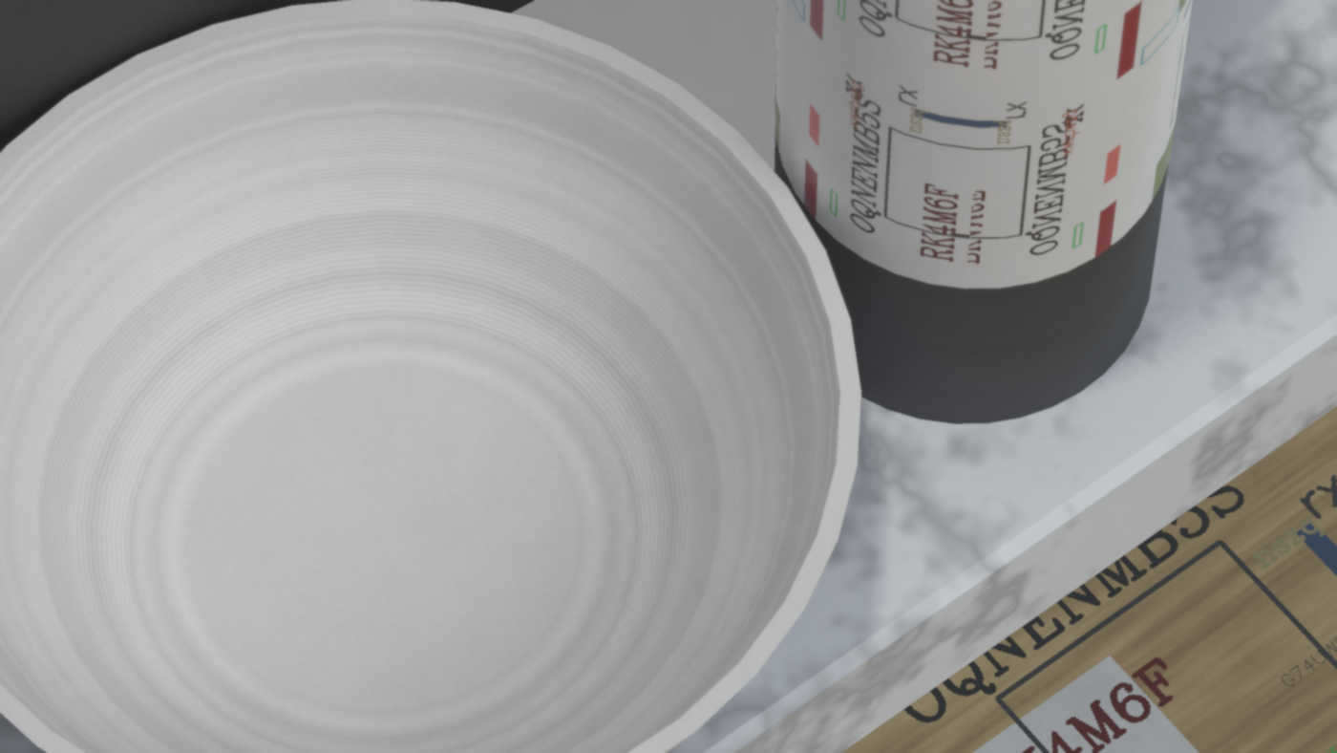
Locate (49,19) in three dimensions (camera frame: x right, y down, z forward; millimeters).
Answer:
(-92, -53, 766)

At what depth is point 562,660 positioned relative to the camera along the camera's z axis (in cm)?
77.3

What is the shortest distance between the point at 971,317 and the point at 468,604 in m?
0.087

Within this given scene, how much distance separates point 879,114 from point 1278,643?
855 mm

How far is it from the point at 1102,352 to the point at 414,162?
0.110 meters

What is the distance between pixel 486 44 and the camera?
78.7 cm

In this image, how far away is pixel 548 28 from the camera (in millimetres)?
784

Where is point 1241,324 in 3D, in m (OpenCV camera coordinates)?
(0.090, -0.008, 0.808)

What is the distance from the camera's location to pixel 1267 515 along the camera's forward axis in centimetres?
158.8

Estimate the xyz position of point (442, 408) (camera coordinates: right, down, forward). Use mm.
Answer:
(-35, 5, 797)

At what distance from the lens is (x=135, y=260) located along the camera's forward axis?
0.792 meters

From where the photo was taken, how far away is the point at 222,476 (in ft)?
2.594

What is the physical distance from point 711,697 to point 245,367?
0.113 metres

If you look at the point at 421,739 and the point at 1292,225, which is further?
the point at 1292,225

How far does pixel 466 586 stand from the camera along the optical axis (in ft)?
2.561

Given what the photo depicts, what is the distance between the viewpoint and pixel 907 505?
79.2 cm

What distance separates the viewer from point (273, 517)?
0.787 meters

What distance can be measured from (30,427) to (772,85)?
0.136 metres

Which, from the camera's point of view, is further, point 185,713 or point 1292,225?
point 1292,225

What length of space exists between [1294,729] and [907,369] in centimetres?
78.5
